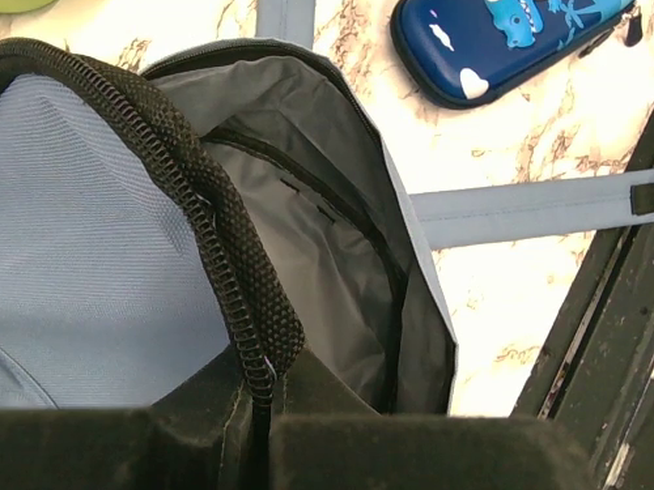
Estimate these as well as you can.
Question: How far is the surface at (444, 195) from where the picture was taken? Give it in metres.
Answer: 0.405

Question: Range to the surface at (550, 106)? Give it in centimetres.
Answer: 44.2

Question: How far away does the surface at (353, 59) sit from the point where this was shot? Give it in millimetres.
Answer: 401

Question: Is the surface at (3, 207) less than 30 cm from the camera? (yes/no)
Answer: yes

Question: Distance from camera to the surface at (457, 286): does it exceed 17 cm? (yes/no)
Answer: yes

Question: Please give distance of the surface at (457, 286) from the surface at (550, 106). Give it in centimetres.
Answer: 17.7

